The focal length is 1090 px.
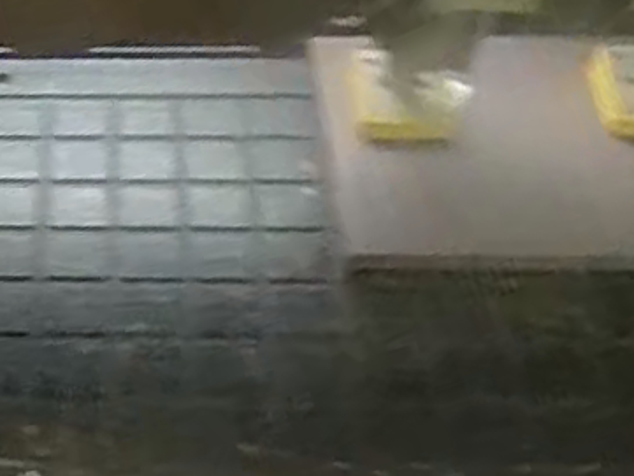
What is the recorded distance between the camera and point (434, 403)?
818mm

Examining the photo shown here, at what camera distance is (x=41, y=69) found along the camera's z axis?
3.478ft

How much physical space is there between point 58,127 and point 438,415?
1.397ft

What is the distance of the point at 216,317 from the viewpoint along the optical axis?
2.792ft

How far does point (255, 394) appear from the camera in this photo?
2.636 feet

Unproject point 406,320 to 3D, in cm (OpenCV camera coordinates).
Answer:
(6.3, 6.2, 86.7)

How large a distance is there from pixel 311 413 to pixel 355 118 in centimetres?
30.3

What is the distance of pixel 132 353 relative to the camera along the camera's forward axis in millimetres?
814

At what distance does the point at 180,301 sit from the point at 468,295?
219mm

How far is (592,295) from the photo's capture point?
90.3cm

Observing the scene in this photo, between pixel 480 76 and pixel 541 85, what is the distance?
0.171 feet

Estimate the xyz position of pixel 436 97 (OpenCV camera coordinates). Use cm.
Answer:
(9.9, -12.3, 100.2)

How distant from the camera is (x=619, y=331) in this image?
0.88 meters

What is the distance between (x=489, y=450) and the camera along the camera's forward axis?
79.6cm

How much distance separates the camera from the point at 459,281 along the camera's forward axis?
0.90 metres

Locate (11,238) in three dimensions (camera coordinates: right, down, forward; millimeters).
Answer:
(-253, 1, 888)
